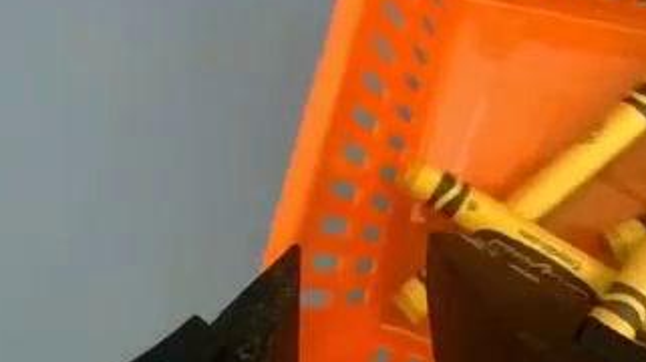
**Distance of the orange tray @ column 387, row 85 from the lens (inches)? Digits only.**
5

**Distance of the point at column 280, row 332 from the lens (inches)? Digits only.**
3

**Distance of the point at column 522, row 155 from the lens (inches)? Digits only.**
6

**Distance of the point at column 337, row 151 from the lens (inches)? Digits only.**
5

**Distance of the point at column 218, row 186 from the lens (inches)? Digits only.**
7

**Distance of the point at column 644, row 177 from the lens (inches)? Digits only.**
6

